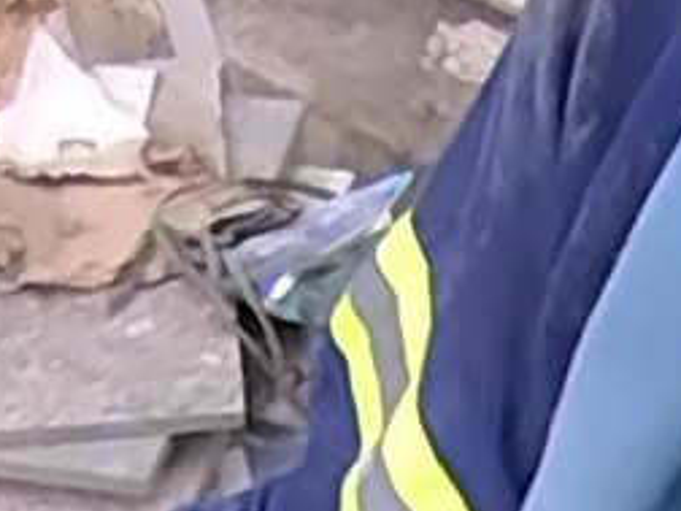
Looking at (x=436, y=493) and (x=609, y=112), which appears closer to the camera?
(x=609, y=112)

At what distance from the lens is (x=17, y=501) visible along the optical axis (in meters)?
1.414

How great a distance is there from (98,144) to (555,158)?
1.377 m

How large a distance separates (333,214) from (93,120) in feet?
0.859

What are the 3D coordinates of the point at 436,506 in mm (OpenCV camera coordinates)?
(22, 57, 394)

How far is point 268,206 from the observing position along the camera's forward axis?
1.590 meters

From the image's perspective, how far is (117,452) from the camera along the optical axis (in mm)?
1405

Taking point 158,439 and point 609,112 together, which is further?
point 158,439

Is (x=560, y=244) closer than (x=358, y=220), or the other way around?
(x=560, y=244)

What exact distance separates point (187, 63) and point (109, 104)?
0.566 feet

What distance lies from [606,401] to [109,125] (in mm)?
1470

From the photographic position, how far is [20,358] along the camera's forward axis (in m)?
1.462

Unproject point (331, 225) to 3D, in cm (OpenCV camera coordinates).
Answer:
(-0.9, -2.8, 158.6)

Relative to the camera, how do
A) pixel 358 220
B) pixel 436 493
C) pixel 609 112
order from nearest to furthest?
pixel 609 112 < pixel 436 493 < pixel 358 220

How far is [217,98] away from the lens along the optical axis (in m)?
1.816

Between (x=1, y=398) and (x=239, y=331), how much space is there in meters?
0.209

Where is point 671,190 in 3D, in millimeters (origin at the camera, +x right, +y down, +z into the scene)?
(44, -9, 234)

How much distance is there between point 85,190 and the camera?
5.237 feet

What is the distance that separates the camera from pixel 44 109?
1.647 meters

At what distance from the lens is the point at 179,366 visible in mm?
1443

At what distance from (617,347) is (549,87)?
3.42 inches

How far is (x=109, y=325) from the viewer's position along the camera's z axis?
1.479m

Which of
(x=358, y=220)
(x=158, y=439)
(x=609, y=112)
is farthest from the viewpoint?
(x=358, y=220)
